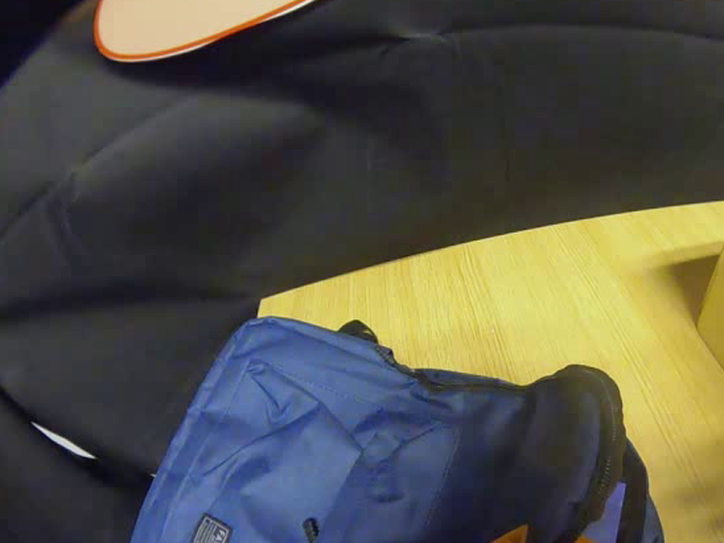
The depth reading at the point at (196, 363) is 0.565 m.
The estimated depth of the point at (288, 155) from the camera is 0.398 m.
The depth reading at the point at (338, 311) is 0.541 m.
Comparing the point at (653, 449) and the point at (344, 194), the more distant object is the point at (344, 194).
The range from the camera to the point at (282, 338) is 0.361 m.
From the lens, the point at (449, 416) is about 0.266 m away.
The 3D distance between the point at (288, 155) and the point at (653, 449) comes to 0.463 m.
